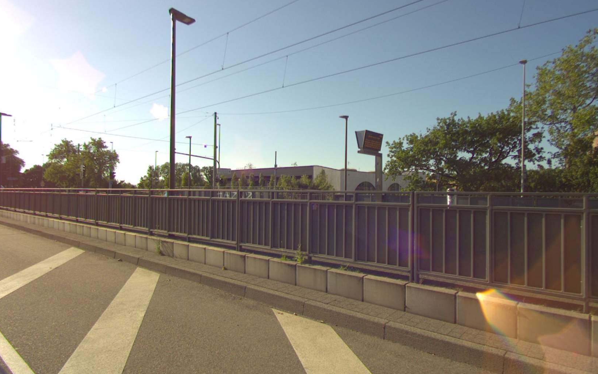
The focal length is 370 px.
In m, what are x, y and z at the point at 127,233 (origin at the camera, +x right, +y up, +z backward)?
(-3.84, -1.02, -7.95)

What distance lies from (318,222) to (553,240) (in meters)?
2.42

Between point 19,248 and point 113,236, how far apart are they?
97.8 inches

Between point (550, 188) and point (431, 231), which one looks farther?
point (550, 188)

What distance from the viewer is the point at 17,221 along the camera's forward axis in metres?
13.4

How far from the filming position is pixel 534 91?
2644 centimetres

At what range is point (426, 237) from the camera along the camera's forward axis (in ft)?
12.8

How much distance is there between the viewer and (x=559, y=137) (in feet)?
83.9

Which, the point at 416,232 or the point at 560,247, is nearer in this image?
the point at 560,247

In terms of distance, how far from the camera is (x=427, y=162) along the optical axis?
31.9 m

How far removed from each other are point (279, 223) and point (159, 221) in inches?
129

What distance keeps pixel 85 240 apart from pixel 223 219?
5022 millimetres

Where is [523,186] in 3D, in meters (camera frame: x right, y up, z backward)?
(15.13, 0.04, -25.70)

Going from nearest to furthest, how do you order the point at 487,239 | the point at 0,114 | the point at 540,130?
the point at 487,239, the point at 0,114, the point at 540,130

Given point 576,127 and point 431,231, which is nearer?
point 431,231

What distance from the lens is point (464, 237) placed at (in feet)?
11.9

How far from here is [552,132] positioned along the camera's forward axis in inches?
1009

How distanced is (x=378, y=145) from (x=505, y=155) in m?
19.0

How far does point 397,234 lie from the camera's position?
4044mm

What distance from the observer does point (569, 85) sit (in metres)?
22.8

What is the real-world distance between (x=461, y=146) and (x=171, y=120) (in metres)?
27.0

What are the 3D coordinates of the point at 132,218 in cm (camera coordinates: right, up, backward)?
(-377, -70, -802)

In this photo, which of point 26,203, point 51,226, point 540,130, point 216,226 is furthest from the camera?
point 540,130
